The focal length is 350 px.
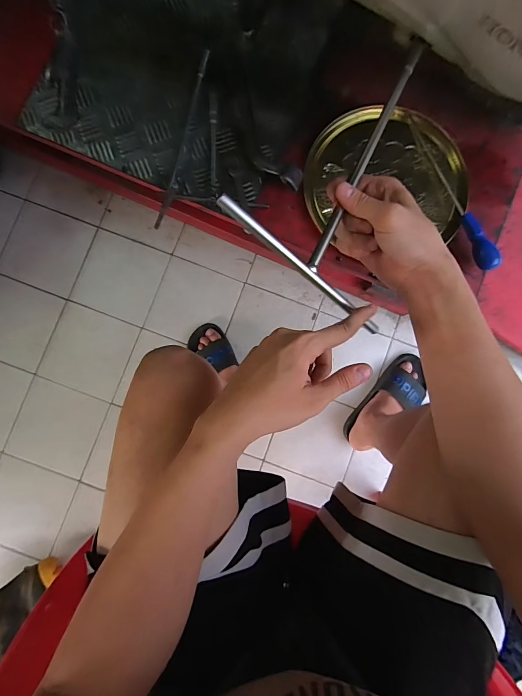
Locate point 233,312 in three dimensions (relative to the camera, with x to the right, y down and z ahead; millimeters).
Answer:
(-69, -91, 879)

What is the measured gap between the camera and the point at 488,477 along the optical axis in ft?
0.937

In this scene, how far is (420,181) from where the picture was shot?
570 millimetres

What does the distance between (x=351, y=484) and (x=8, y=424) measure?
848mm

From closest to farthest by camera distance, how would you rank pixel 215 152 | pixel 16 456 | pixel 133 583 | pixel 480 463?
pixel 133 583
pixel 480 463
pixel 215 152
pixel 16 456

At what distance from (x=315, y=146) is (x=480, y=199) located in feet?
0.944

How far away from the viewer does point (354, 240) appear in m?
0.335

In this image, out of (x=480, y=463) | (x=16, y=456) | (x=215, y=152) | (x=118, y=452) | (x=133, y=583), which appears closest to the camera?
(x=133, y=583)

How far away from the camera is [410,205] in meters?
0.308

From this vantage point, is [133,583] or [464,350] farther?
[464,350]

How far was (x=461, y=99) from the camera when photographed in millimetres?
569

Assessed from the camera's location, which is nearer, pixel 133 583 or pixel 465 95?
pixel 133 583

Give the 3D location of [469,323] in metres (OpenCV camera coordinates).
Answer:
(0.181, -0.021, 0.300)

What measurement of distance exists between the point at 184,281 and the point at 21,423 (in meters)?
0.532

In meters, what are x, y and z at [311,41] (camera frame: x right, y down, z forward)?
(0.086, -0.518, 0.585)

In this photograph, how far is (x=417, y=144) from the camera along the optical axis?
575 mm

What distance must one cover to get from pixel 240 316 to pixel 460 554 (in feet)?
2.185

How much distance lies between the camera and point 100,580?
272mm

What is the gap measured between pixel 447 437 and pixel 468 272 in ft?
1.256

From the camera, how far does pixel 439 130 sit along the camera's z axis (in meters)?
0.567

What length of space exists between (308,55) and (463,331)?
0.562 m

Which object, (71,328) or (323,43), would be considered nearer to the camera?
(323,43)

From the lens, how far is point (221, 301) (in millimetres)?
882
